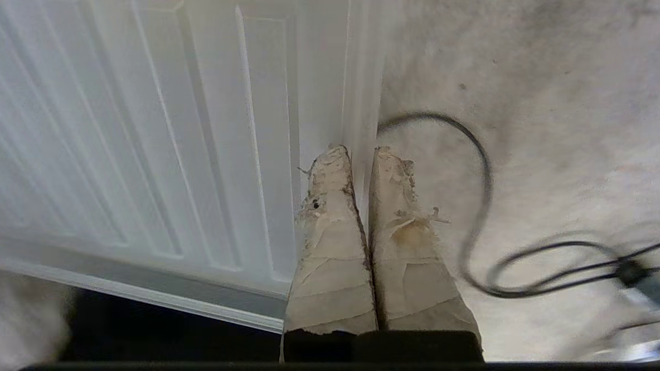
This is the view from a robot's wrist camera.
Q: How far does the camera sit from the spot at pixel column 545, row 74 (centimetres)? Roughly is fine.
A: Close to 40 centimetres.
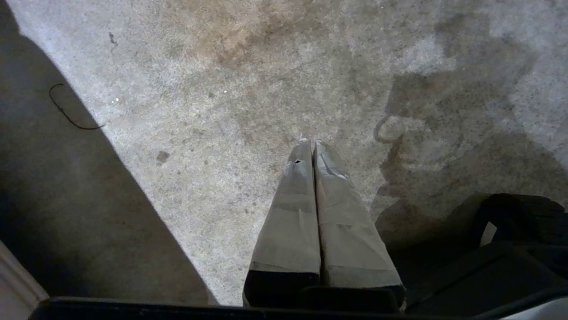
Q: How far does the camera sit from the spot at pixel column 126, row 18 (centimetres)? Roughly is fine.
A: Close to 41 centimetres.
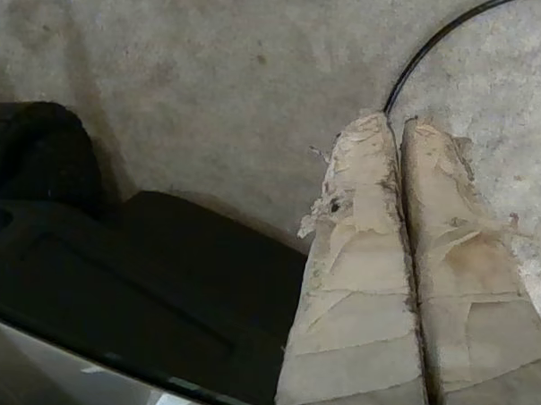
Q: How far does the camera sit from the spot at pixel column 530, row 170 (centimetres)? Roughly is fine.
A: Close to 43 centimetres.
